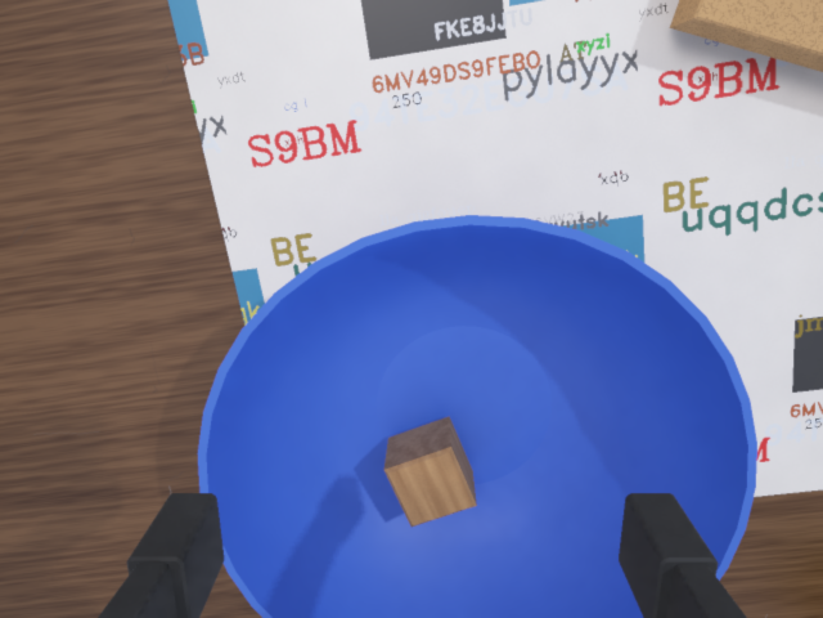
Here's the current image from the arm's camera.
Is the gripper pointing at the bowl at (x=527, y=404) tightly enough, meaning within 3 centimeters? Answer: no
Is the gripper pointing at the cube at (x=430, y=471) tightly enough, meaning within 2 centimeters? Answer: no
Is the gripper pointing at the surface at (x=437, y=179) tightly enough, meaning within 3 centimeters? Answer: no
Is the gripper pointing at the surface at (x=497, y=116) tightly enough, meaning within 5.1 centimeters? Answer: no
